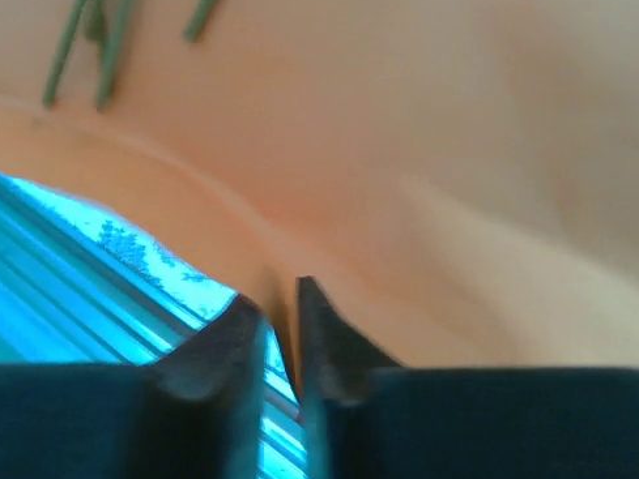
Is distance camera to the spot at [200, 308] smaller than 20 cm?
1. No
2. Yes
1.
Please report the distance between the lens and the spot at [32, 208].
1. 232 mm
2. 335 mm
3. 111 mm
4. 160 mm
2.
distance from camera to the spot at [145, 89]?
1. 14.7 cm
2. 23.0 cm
2.
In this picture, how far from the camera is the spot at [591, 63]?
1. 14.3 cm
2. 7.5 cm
1.
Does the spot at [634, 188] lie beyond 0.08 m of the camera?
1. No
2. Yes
2.
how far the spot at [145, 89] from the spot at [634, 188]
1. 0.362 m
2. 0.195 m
2.
